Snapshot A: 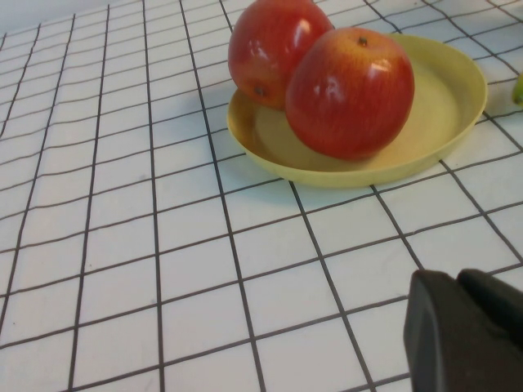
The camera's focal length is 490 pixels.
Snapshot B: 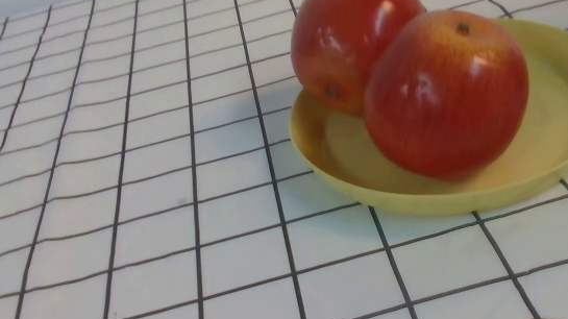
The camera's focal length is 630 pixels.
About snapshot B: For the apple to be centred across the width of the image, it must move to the left.
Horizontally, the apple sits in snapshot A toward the right.
